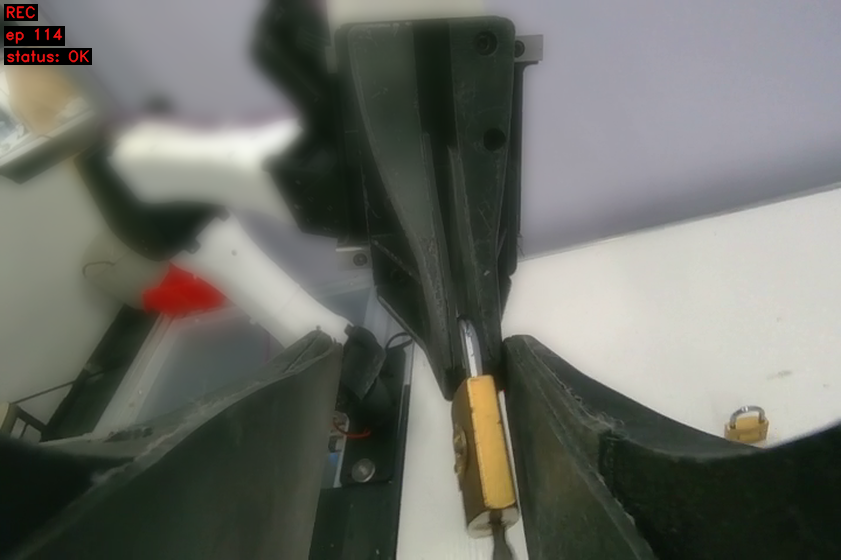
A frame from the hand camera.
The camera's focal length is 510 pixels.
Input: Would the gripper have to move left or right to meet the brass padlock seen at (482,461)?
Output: Right
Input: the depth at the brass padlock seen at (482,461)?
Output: ~4.4 in
